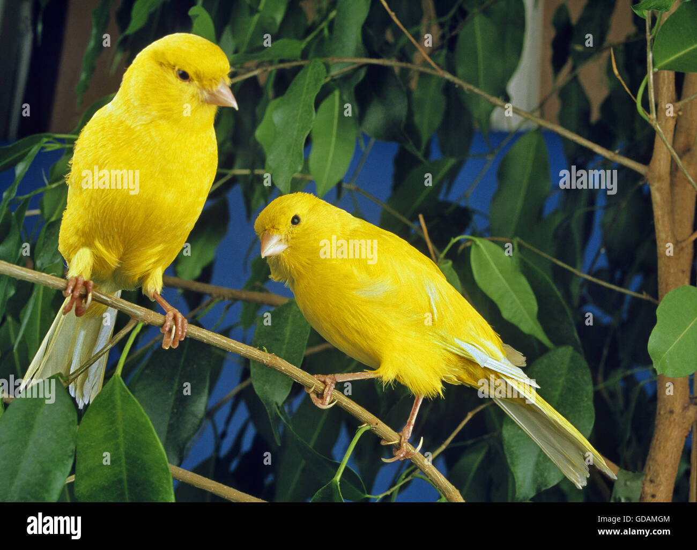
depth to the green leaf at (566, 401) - 31.5 cm
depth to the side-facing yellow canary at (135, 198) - 28.6 cm
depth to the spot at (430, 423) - 34.3 cm
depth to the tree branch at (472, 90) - 33.0 cm
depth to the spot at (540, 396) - 31.1 cm
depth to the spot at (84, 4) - 34.0 cm
